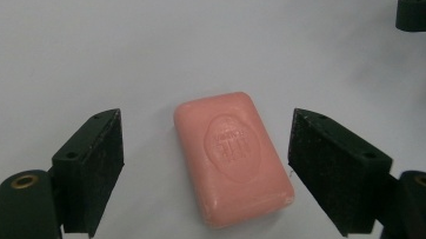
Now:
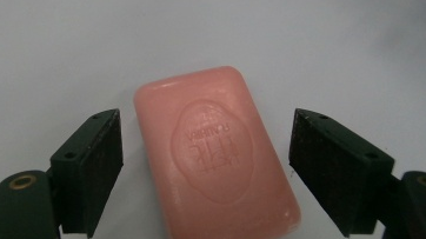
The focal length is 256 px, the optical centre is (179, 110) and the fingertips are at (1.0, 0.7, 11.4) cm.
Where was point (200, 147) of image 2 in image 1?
[224, 146]
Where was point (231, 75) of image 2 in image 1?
[243, 98]
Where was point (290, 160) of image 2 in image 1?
[289, 160]
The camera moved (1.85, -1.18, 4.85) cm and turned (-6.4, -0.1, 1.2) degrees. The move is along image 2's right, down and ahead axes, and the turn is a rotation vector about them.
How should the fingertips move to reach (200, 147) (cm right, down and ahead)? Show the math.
Match in image 1: (224, 146)
Lens distortion: small
Without the rotation = (224, 146) rotated by (6.4, 0.1, -1.2) degrees = (224, 116)
Shift in y = 116 - 147 = -31 px
Pixels from centre = 116 - 110 = 6 px
Depth = (focal length · move down - pixels from centre · move ahead) / shift = (256 · (-1.18) - 6 · 4.85) / (-31) = (-302.08 - 29.1) / (-31) = -331.18 / (-31) = 10.7 cm
Right of the camera = (x - centre x) · depth / focal length = (200 - 179) · 10.7 / 256 = 0.9 cm
Down from the camera = (y - centre y) · depth / focal length = (147 - 110) · 10.7 / 256 = 1.5 cm
From the fingertips = (right, down, depth) - fingertips = (0.9, 1.5, 10.7) - (1.0, 0.7, 11.4) = (-0.1, 0.8, -0.7) cm
Between the fingers? yes
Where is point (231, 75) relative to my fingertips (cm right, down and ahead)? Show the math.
Match in image 1: (243, 98)
Lens distortion: small
Without the rotation = (243, 98) rotated by (6.4, 0.1, -1.2) degrees = (244, 68)
Shift in x = 244 - 231 = 13 px
Pixels from centre = 244 - 179 = 65 px
Depth = (focal length · move right - pixels from centre · move ahead) / shift = (256 · 1.85 - 65 · 4.85) / 13 = (473.6 - 315.25) / 13 = 158.35 / 13 = 12.2 cm
Right of the camera = (x - centre x) · depth / focal length = (231 - 179) · 12.2 / 256 = 2.5 cm
Down from the camera = (y - centre y) · depth / focal length = (75 - 110) · 12.2 / 256 = -1.7 cm
From the fingertips = (right, down, depth) - fingertips = (2.5, -1.7, 12.2) - (1.0, 0.7, 11.4) = (1.5, -2.4, 0.8) cm
Between the fingers? no
